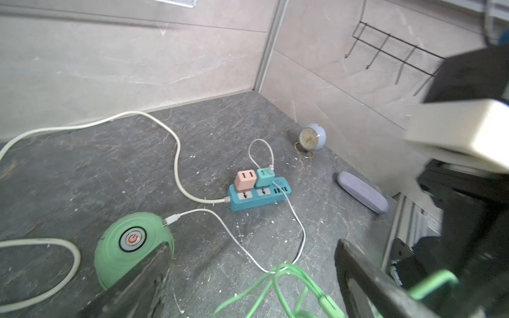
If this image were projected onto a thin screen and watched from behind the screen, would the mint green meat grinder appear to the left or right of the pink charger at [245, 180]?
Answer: Right
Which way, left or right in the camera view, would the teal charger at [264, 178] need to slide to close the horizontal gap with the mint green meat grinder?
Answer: Left
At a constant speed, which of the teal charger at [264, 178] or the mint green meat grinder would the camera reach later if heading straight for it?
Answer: The teal charger
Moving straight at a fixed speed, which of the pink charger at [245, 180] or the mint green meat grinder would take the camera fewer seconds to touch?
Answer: The mint green meat grinder
